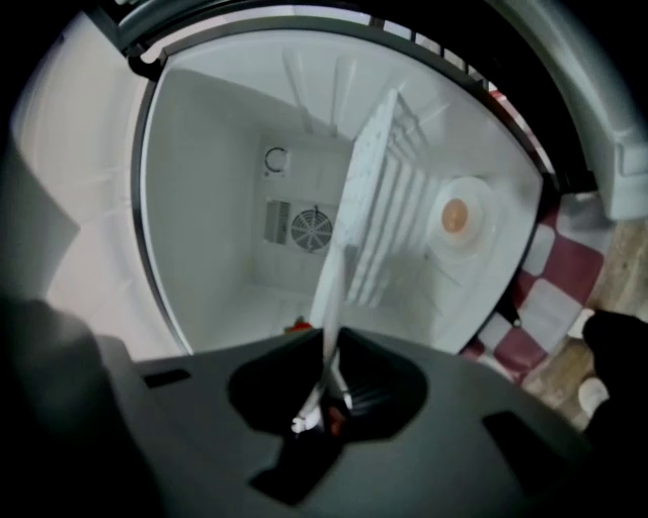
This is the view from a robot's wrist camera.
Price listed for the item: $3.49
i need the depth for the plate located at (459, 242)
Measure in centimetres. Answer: 20.3 cm
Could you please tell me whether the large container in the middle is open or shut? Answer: It is open.
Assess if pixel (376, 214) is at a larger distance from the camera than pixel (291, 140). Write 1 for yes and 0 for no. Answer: 1
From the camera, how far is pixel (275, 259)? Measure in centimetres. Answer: 32.9 cm
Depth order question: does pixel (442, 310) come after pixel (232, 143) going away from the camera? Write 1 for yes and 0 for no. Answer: 1
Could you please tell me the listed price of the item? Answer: $3.49
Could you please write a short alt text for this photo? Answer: A fisheye view from a gripper looking into a white-lined container with a round vent and a ribbed white panel inside.
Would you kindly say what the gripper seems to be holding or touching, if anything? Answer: Something thin and white reaches down between the gripper's fingers, though it is hard to tell whether it is firmly gripped.
